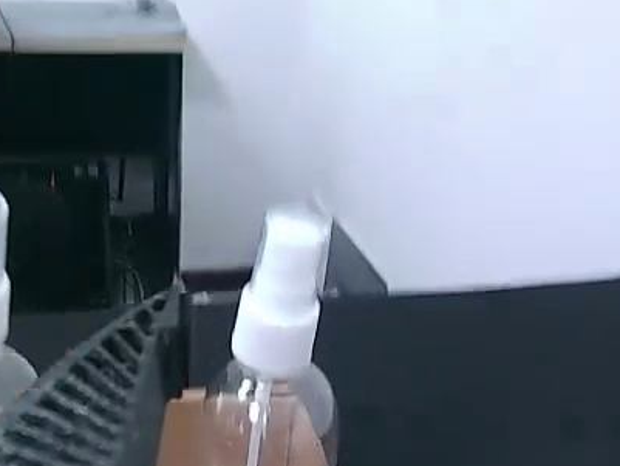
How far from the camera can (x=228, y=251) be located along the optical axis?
197.0 centimetres

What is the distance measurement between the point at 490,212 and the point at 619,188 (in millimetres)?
241

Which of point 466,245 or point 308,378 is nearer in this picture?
point 308,378

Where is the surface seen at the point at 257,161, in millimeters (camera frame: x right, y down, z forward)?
(-141, -191, 1872)

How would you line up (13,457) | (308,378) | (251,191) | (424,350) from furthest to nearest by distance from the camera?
(251,191) → (424,350) → (308,378) → (13,457)

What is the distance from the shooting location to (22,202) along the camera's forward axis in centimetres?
100.5

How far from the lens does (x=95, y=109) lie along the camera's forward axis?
1569 mm

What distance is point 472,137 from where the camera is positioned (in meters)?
1.04

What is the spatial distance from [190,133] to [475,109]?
3.217 feet

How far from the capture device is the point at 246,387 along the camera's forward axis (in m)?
0.23

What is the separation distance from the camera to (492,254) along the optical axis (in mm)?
1016

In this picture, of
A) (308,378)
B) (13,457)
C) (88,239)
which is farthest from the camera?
(88,239)

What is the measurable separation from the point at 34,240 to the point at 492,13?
2.428 ft

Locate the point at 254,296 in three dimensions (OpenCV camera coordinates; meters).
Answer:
(-0.017, 0.020, 0.221)

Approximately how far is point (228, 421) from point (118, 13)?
1.66 metres

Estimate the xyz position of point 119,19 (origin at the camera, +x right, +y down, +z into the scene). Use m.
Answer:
(-0.456, -0.513, 1.633)

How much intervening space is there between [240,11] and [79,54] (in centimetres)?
42.7

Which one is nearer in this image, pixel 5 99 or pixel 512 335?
pixel 512 335

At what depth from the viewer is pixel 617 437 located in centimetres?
35.6

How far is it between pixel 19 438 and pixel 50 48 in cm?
153.6

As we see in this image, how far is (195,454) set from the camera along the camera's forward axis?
0.34 metres

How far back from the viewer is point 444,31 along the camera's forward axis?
108.8 cm
